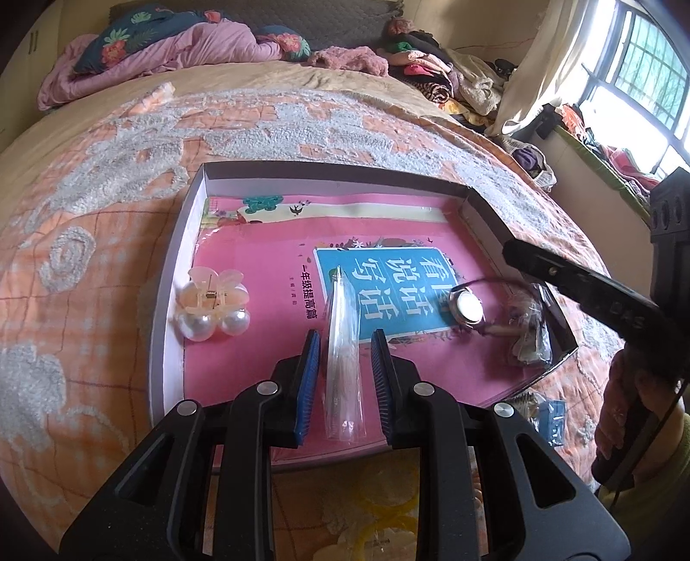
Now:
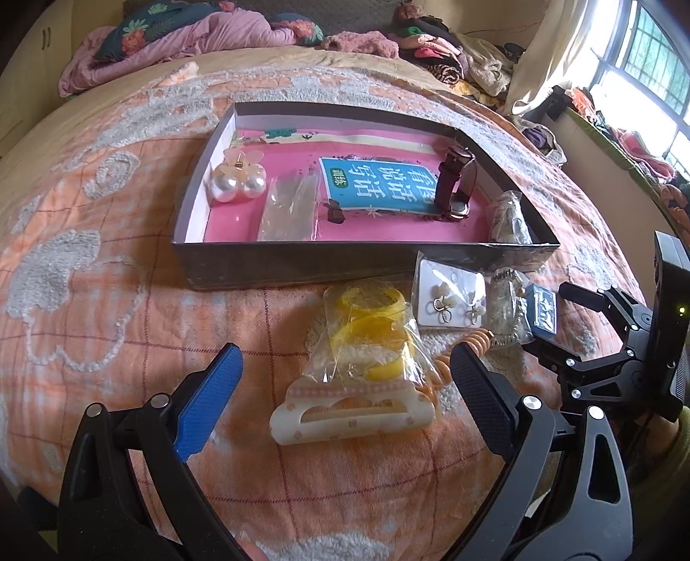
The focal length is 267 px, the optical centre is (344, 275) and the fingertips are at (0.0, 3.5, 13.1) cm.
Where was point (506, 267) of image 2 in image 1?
[525, 390]
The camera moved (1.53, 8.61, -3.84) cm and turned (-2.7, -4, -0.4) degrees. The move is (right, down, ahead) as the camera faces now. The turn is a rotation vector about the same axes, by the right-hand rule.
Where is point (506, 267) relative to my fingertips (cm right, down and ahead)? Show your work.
Match in image 1: (525, 390)
Lens distortion: too large to triangulate
Depth ≈ 18.5 cm
Right of the camera ≈ 13.0 cm
Down from the camera ≈ -0.6 cm
Offset = (right, down, depth) - fingertips = (13.0, -0.6, 18.5) - (0.0, 3.5, 13.1) = (13.0, -4.1, 5.4) cm
Between the fingers? no
